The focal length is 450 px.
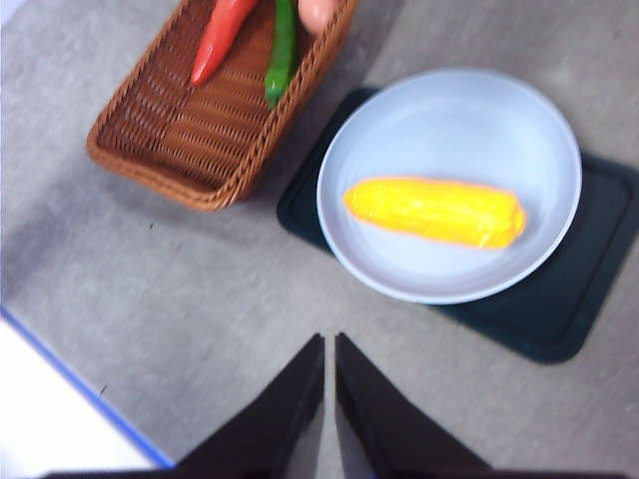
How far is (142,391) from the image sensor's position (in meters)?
0.392

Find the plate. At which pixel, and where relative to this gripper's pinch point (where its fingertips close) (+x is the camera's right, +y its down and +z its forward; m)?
(399, 131), offset (0.064, -0.125, 0.280)

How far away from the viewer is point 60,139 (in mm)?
553

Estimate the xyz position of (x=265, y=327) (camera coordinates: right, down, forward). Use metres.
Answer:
(-0.053, 0.076, 0.381)

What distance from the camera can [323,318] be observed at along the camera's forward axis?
0.370 m

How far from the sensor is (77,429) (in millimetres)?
396

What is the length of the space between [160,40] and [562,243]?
16.84 inches

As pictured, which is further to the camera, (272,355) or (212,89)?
(212,89)

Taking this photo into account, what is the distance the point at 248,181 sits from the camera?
1.233 feet

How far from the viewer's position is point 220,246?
425 mm

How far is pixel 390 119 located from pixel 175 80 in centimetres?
24.5

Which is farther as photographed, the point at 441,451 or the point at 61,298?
the point at 61,298

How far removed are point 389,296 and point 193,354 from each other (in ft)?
0.581

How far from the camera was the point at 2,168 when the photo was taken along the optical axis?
56.6cm

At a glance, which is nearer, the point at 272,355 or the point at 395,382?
the point at 395,382

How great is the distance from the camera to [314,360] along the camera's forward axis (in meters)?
0.102

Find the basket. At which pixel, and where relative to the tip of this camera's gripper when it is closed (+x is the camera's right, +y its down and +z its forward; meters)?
(171,131), offset (-0.169, -0.145, 0.362)

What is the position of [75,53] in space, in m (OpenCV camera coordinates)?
(-0.341, -0.250, 0.612)

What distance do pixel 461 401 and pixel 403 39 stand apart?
0.345m
